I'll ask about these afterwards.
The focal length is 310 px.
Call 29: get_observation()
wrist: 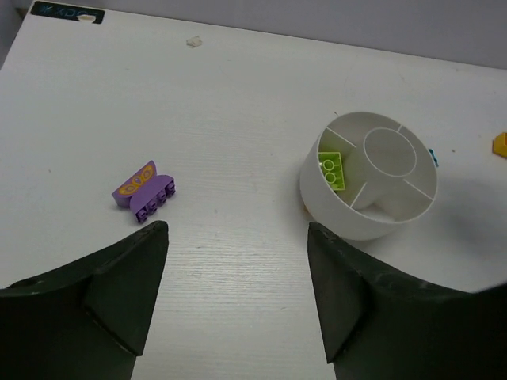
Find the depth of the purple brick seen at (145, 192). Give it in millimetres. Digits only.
366
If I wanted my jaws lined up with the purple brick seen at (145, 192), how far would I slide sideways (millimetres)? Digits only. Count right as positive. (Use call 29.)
-116
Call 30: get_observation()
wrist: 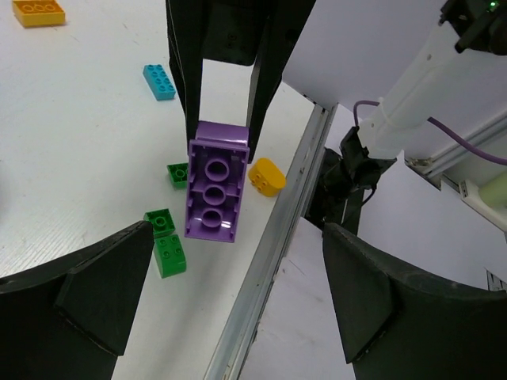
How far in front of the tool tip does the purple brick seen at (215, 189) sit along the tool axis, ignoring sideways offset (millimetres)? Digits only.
37
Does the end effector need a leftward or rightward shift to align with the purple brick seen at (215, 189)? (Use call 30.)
left
